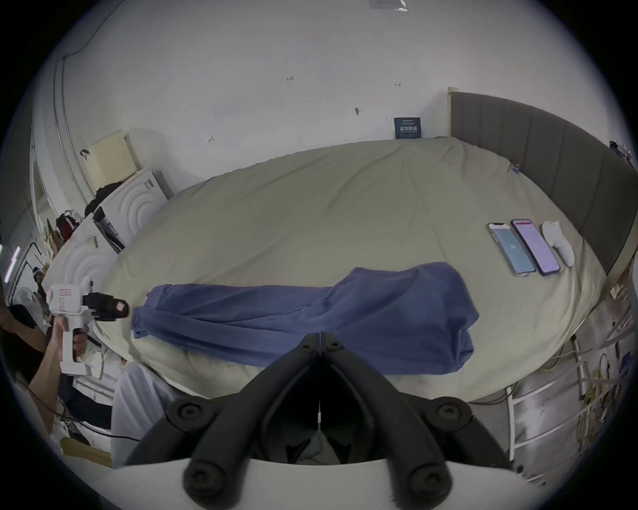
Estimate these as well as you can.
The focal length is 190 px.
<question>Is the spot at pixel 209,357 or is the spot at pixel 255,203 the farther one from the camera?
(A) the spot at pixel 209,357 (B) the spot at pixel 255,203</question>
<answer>B</answer>
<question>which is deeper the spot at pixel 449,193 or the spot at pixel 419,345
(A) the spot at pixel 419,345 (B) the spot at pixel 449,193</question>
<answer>B</answer>
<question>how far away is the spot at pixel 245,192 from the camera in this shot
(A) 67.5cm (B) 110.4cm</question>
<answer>A</answer>
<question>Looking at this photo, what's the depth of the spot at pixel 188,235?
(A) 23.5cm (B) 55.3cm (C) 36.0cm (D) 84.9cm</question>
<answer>B</answer>
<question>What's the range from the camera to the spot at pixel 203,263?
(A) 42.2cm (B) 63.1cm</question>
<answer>A</answer>
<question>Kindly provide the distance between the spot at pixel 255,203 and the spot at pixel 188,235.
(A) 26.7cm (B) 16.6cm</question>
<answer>A</answer>
